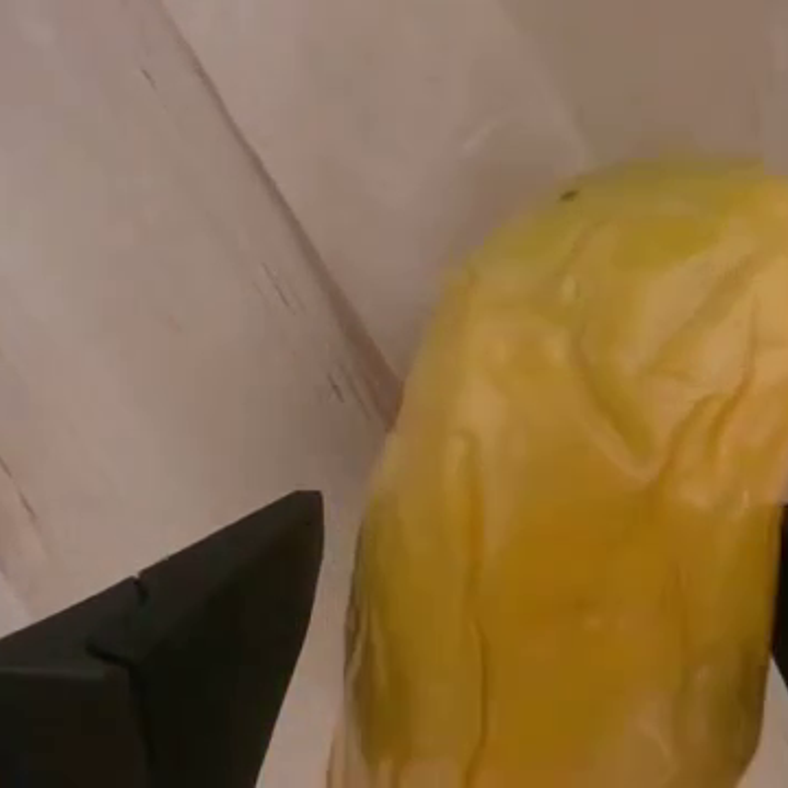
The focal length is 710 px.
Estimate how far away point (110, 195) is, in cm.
12.1
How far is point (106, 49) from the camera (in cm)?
11.6
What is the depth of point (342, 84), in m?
0.112
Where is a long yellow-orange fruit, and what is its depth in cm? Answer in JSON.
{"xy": [563, 592], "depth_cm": 8.0}
